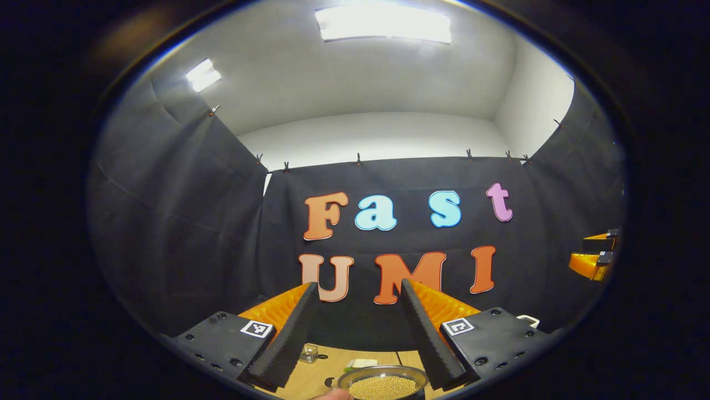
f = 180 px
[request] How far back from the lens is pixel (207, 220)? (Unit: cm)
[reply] 61.3 cm.
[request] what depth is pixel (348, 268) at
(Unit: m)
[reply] 0.859 m.
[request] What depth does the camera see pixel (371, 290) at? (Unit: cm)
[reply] 78.8 cm.
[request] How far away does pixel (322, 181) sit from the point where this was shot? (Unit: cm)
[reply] 114.0 cm.
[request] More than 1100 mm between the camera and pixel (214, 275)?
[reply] No.
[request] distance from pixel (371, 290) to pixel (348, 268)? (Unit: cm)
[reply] 18.0 cm.
